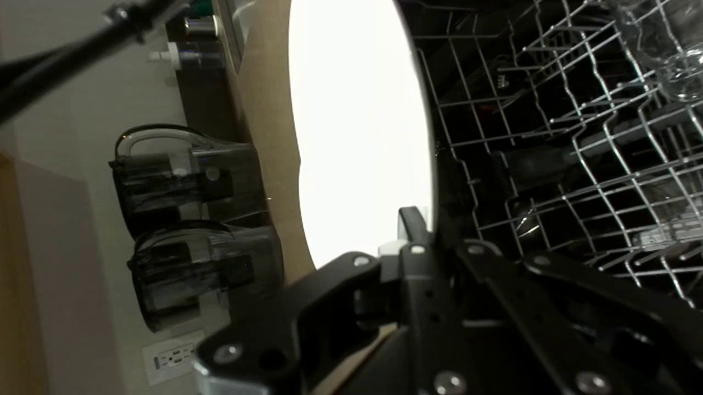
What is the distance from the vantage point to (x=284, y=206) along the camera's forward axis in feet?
2.356

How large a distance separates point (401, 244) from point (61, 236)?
0.915 meters

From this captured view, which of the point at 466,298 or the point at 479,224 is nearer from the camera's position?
the point at 466,298

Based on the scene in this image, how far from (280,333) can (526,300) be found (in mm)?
58

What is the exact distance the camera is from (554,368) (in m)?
0.073

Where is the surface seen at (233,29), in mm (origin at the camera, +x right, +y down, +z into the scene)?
(-268, -373, 891)

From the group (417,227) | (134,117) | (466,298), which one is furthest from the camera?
(134,117)

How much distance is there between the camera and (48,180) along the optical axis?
830mm

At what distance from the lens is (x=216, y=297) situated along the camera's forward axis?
79.0 centimetres

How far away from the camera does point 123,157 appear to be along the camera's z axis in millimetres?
718

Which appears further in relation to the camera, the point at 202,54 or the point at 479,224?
the point at 202,54

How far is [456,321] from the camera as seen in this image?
0.089m

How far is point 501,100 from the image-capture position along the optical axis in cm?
59.2

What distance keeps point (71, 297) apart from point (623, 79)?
0.996 metres

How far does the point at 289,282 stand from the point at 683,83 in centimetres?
65.7

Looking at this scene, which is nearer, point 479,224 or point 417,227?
point 417,227

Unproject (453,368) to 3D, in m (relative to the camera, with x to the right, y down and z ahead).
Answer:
(0.018, 0.031, 0.072)

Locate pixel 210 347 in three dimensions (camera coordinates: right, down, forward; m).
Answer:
(-0.031, 0.032, 0.087)

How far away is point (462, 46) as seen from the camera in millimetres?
591

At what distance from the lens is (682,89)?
0.396m

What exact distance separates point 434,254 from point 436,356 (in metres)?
0.054

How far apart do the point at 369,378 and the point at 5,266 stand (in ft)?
2.984

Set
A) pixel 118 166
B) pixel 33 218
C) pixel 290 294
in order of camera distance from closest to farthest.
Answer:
1. pixel 290 294
2. pixel 118 166
3. pixel 33 218
